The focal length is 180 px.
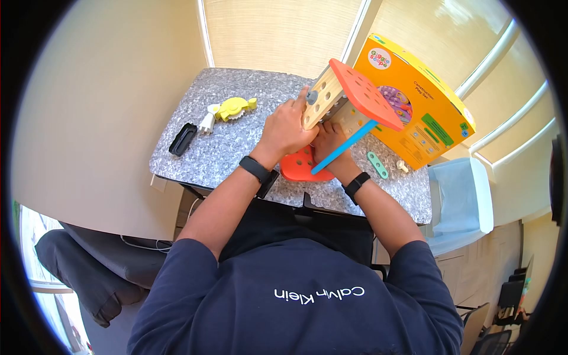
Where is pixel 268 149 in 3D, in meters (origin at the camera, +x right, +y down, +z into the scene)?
(-0.037, -0.059, 0.343)

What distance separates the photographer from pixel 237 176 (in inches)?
12.74

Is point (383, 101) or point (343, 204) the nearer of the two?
point (383, 101)

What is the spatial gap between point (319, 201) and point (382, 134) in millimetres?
328

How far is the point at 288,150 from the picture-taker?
1.168 ft

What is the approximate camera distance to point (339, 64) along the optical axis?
0.28 m

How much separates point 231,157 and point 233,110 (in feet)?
0.48

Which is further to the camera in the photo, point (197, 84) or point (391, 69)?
point (197, 84)

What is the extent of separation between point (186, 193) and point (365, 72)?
101.2 centimetres

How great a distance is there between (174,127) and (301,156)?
0.42 metres

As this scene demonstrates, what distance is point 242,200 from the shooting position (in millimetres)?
329

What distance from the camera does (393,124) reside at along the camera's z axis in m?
0.28

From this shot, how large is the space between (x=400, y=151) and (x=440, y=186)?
557 millimetres

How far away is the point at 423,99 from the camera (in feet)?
1.13

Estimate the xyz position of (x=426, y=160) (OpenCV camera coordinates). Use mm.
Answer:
(476, -68, 487)

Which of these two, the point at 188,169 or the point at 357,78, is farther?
the point at 188,169

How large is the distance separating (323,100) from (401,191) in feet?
1.37

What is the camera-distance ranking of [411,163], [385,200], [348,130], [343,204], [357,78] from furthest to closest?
[411,163], [343,204], [348,130], [385,200], [357,78]

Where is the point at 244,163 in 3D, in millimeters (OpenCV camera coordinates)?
(-81, -31, 333)

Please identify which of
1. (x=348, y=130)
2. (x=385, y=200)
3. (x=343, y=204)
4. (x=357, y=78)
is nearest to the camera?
(x=357, y=78)

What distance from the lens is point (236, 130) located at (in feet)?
1.69

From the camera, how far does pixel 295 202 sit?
467mm

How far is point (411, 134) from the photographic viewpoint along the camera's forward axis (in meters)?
0.46
